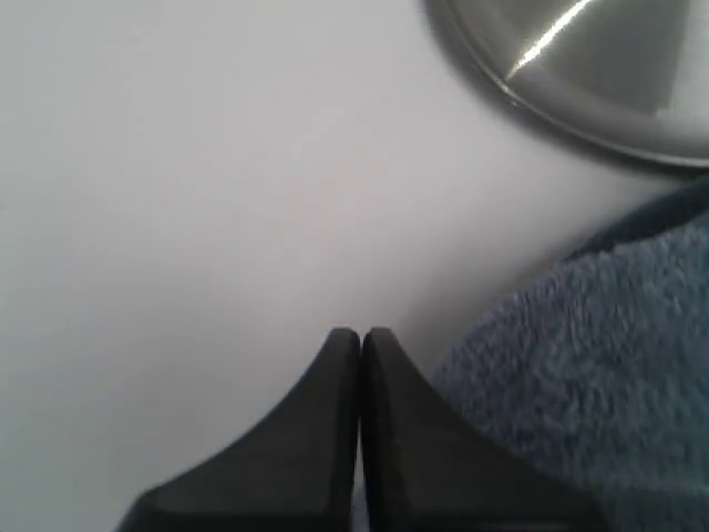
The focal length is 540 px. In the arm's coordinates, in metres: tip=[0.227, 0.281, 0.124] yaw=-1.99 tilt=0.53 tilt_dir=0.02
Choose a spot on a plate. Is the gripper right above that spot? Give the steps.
Plate: pixel (598, 67)
Where the gripper would land: (421, 351)
Error right in the image ≈ 0.079 m
Error up in the image ≈ 0.129 m
Image right, in the arm's axes = (cos(yaw), sin(yaw)) = (cos(-1.99), sin(-1.99)) = (-0.407, -0.913)
Image up, in the arm's axes = (-sin(yaw), cos(yaw)) = (0.913, -0.407)
Move = error right * image right + error up * image up = 0.079 * (-0.407, -0.913) + 0.129 * (0.913, -0.407) = (0.086, -0.125) m
Goal = tip + move = (0.227, 0.281) + (0.086, -0.125) = (0.313, 0.156) m
Distance to move = sqrt(0.086^2 + (-0.125)^2) = 0.152 m
Lined up (within 0.02 m)? 0.152 >= 0.02, so no
